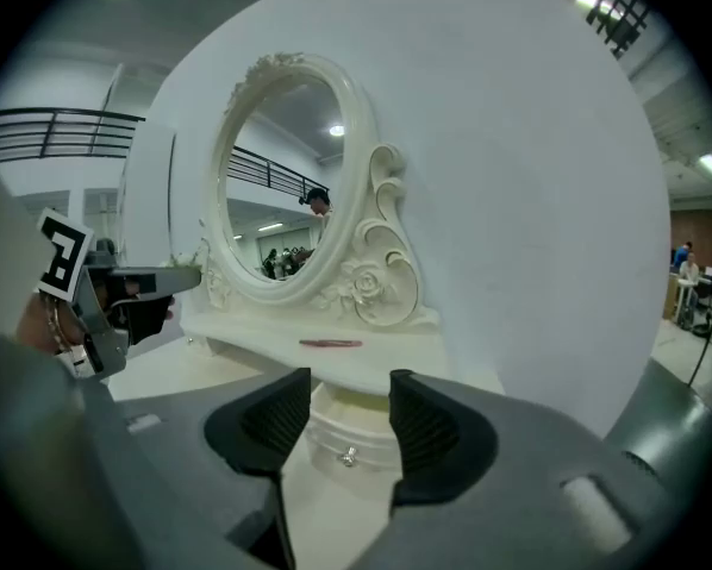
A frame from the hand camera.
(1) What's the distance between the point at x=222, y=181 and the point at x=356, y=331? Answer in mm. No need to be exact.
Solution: 612 millimeters
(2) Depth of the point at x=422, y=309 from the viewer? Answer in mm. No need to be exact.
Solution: 302 millimeters
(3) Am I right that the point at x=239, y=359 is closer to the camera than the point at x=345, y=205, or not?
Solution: no
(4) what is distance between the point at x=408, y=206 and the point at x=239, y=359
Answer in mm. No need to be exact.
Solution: 520 millimeters
